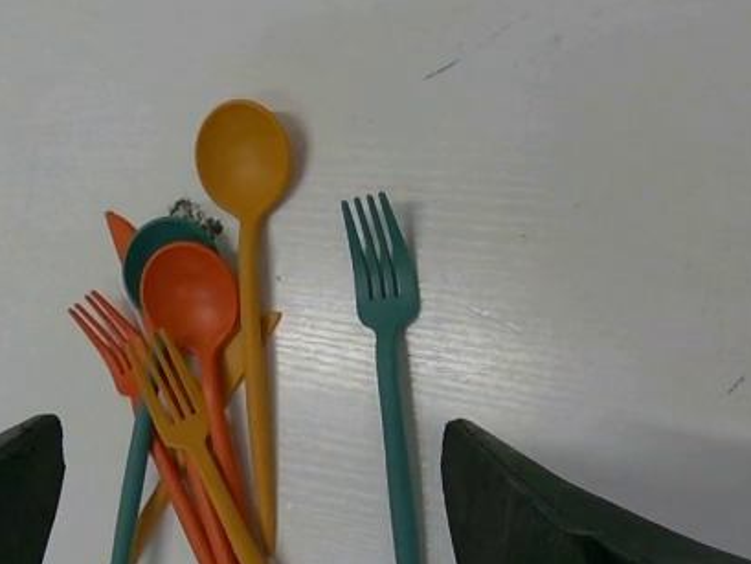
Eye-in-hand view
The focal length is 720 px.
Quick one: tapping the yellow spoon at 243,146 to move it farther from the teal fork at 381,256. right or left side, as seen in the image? right
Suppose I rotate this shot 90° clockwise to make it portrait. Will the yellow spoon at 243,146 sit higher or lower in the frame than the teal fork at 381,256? higher
